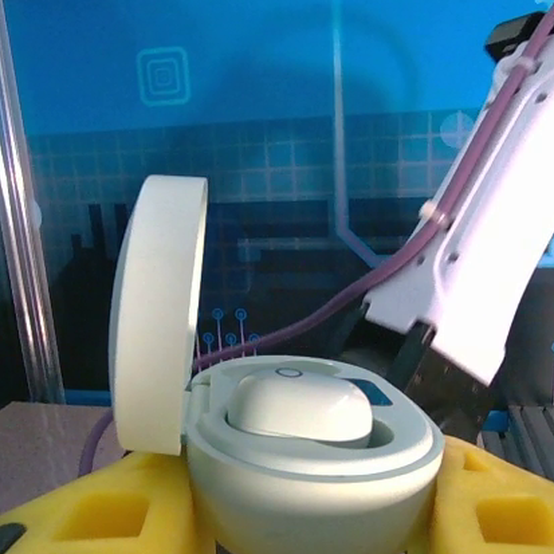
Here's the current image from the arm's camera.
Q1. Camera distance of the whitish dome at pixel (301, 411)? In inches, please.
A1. Approx. 2.8 in

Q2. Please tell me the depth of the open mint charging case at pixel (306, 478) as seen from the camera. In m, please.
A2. Approx. 0.063 m

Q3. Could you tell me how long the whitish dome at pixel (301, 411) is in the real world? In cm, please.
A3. Approx. 2.1 cm

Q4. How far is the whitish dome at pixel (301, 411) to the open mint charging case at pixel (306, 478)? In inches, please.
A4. Approx. 0.4 in

